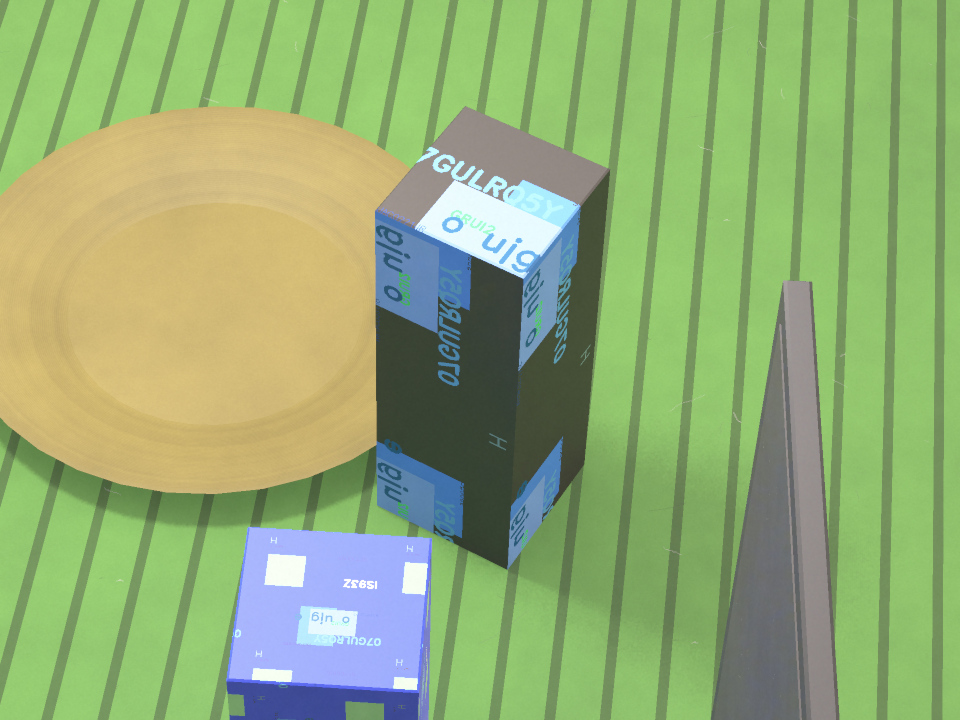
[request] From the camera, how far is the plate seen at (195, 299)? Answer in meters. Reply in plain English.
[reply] The image puts the plate seen at (195, 299) at a depth of 1.332 m.
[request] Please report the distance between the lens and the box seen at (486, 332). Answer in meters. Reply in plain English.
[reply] The distance from the camera to the box seen at (486, 332) is 1.122 m.
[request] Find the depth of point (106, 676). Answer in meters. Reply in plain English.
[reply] The camera sees point (106, 676) at a depth of 1.194 m.
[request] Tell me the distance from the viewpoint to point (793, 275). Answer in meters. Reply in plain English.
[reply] The camera is separated from point (793, 275) by 1.357 m.
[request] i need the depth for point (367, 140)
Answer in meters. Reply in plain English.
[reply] The camera is separated from point (367, 140) by 1.382 m.
